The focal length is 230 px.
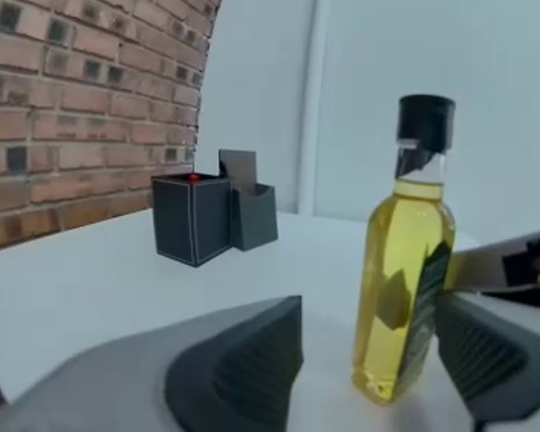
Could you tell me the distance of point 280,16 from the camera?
21.32 inches

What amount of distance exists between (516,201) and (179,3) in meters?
1.083

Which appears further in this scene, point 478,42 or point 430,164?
point 478,42

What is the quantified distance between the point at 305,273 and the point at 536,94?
27.98 inches

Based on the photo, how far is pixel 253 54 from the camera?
60.5cm

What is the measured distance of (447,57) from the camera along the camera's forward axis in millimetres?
369

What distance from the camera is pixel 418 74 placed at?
1.370 ft

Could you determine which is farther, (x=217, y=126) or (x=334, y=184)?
(x=217, y=126)

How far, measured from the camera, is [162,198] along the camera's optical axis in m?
0.338

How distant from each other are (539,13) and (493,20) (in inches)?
6.80

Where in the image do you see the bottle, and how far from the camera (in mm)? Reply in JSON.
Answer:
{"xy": [404, 270], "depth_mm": 99}

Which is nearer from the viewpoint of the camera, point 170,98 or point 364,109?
point 364,109

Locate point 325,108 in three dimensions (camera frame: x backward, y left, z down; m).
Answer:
(-0.550, -0.130, -0.281)

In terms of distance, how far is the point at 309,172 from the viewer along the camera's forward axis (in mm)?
587

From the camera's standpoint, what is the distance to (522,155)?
1.074 ft

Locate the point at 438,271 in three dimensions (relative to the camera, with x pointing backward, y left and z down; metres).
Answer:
(-0.094, -0.081, 0.032)

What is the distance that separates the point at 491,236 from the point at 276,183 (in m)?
0.612

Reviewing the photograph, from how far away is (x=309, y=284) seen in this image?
0.984 feet
